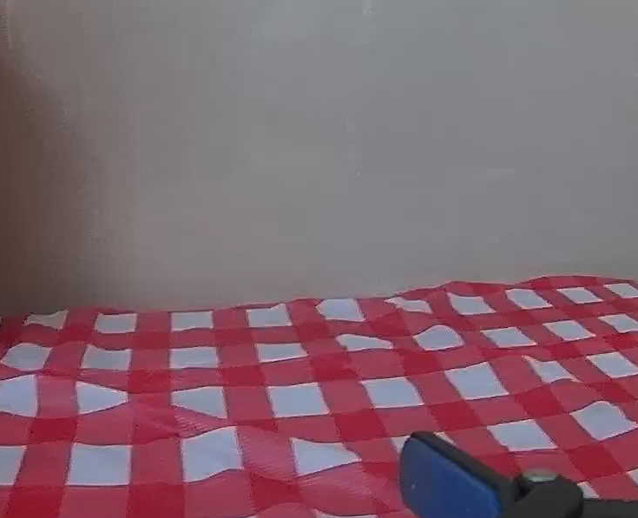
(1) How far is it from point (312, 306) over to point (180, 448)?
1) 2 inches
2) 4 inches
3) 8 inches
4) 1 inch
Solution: 3
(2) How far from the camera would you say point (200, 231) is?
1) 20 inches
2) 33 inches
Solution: 1
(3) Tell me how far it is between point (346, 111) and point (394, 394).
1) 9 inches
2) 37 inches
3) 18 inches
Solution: 1
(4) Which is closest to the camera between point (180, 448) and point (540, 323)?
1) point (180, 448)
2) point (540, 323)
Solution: 1
